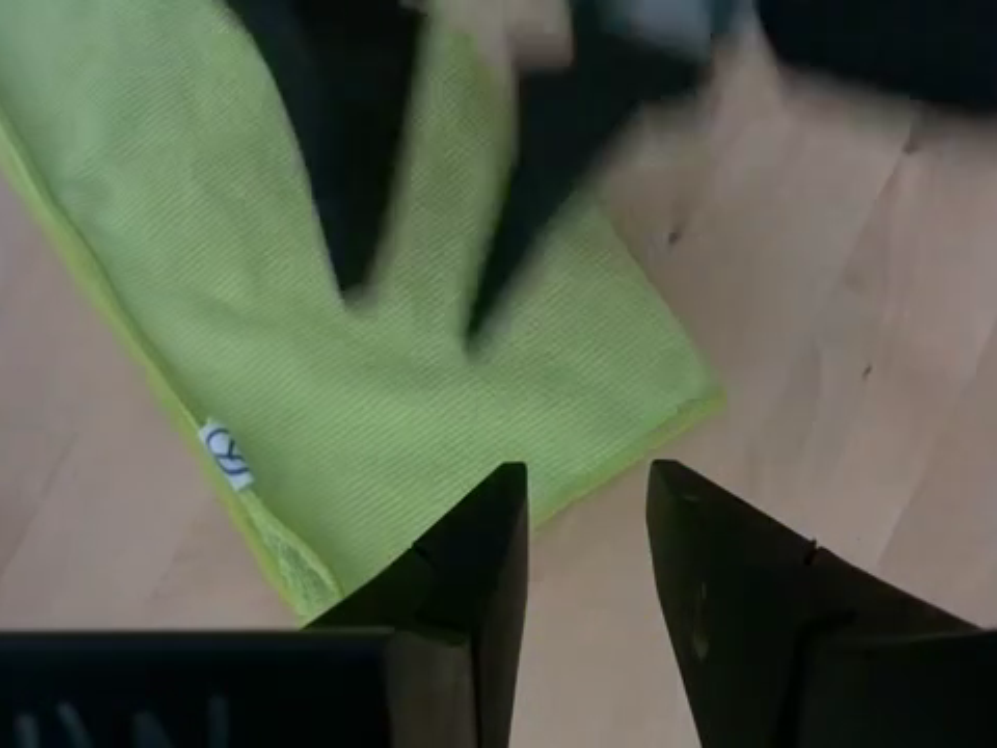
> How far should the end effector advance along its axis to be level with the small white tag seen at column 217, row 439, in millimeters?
Something like 84 mm.
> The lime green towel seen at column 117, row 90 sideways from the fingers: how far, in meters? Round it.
About 0.14 m to the left.
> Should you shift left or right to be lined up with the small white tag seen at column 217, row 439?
Left.
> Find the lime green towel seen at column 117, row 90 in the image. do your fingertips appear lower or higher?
In the image, the fingertips appear lower than the lime green towel seen at column 117, row 90.
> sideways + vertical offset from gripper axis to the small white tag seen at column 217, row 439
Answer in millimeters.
You'd move 100 mm to the left and 29 mm down.
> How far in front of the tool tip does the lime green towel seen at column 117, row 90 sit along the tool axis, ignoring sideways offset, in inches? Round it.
Roughly 6 in.
